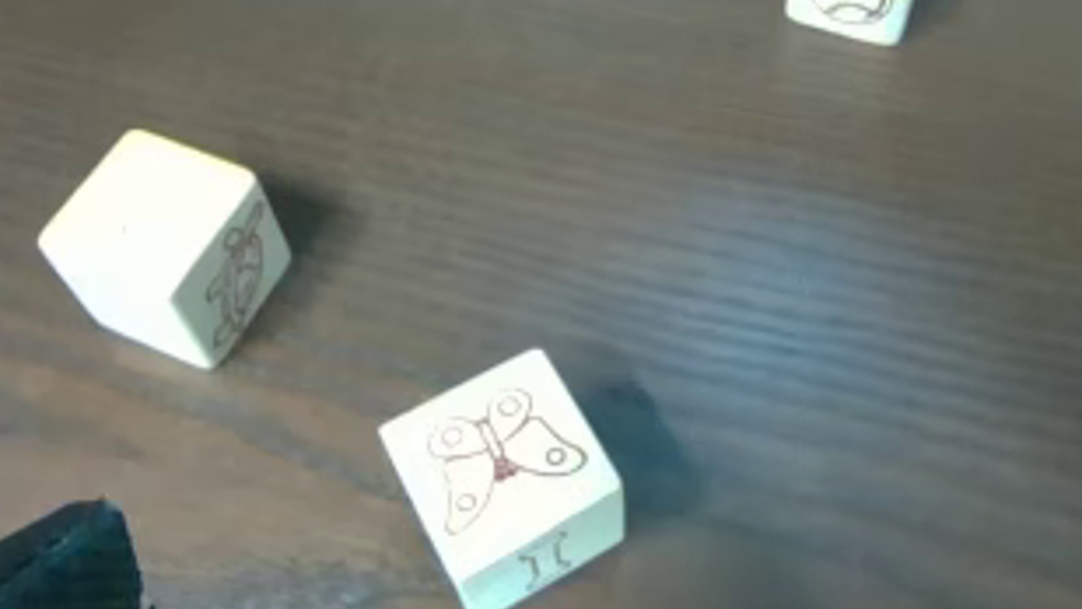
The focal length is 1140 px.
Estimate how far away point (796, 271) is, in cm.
23.9
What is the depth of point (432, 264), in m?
0.24
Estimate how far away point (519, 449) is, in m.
0.18
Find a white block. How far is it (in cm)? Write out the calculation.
Pixel: (498, 460)
Endpoints: (463, 387), (558, 578)
Apparent size = √((558 − 463)² + (578 − 387)²) = 213 px
True size ≈ 3.7 cm
Distance = focal length × true size / apparent size = 1140 × 3.7 / 213 = 19.8 cm
